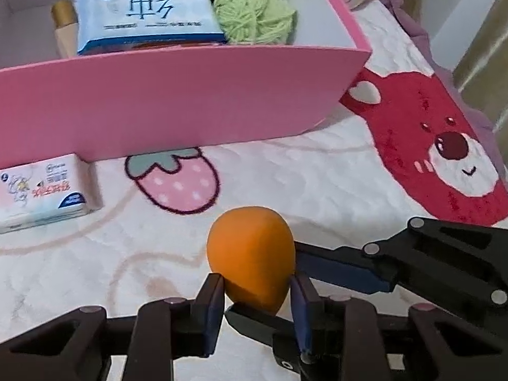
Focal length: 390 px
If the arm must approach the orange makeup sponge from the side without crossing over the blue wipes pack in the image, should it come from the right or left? right
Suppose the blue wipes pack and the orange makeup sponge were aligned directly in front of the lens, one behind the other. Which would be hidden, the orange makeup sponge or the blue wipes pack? the blue wipes pack
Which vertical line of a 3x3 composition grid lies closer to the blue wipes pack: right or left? left
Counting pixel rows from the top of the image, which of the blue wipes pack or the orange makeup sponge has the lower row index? the blue wipes pack
